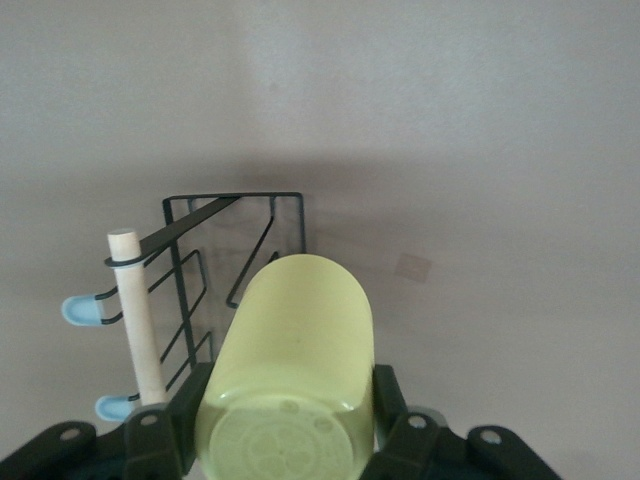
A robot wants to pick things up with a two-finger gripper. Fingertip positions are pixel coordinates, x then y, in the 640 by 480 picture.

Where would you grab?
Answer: [[119, 308], [200, 268]]

